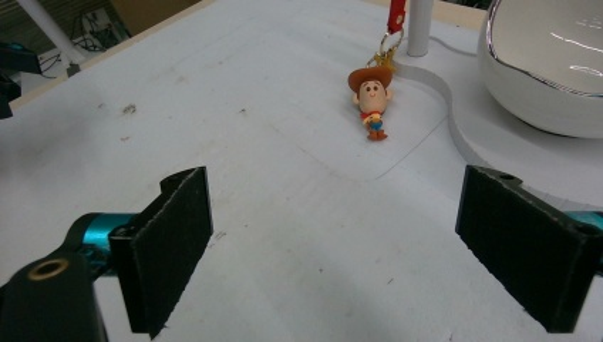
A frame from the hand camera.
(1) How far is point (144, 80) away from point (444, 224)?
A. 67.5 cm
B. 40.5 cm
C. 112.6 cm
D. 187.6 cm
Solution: B
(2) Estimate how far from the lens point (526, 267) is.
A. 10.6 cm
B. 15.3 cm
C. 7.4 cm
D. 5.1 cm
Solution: C
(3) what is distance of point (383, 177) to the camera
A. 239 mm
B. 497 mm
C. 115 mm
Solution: A
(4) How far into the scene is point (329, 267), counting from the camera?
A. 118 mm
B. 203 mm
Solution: B
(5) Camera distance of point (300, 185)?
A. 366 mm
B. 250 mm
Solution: B
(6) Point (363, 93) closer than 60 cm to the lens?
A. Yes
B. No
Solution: A
